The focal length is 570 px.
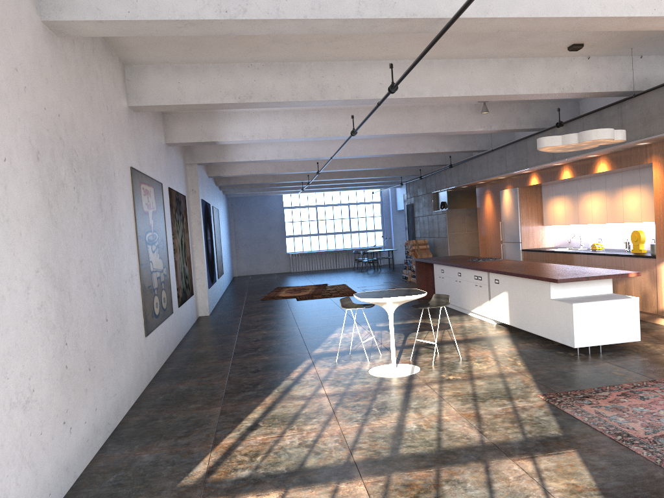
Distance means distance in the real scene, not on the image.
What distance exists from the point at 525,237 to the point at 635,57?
17.3 ft

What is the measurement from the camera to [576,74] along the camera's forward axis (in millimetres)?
8135

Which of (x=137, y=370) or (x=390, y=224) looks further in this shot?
(x=390, y=224)

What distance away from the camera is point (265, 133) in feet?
33.8

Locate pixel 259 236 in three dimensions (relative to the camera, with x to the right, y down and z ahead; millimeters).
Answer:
(-4403, -1147, 26123)

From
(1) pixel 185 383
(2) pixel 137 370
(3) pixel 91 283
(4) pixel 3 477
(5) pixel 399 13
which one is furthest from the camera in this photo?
(1) pixel 185 383

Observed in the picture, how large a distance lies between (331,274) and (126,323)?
1696 cm

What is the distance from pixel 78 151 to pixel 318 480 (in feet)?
11.3

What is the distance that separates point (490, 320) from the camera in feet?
32.1

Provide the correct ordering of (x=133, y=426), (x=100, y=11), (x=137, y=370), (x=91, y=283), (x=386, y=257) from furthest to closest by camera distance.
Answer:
(x=386, y=257)
(x=137, y=370)
(x=133, y=426)
(x=91, y=283)
(x=100, y=11)

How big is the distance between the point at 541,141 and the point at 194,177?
8.20 m

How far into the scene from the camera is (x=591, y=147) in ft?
26.1

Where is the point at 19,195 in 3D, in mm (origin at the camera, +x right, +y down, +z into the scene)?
(-2162, -423, 3680)

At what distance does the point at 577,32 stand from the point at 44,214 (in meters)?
6.27

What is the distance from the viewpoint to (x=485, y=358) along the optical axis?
7.30m

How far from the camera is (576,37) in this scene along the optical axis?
723 cm

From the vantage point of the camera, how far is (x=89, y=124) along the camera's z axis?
5.40 meters

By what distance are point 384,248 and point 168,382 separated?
67.0 ft

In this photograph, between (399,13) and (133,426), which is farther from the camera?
(133,426)

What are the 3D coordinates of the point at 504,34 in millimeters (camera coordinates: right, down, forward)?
(1783, -2742, 6940)

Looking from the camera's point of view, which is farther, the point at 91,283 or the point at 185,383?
the point at 185,383

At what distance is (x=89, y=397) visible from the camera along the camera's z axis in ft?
15.7

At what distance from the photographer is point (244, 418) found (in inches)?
218
